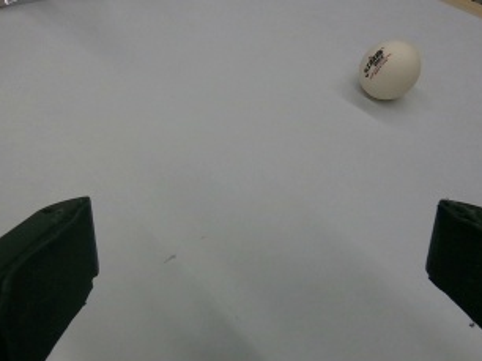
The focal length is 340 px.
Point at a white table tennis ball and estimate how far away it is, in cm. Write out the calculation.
Position in the image: (389, 70)
Edges: (389, 41), (389, 98)
Size in pixels = 98 − 41 = 57 px
Real size ≈ 3.7 cm
Depth = focal length × real size ÷ size in pixels = 340 × 3.7 ÷ 57 = 22.1 cm
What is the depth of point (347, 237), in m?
0.182
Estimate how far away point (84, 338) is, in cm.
14.2
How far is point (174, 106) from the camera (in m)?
0.225
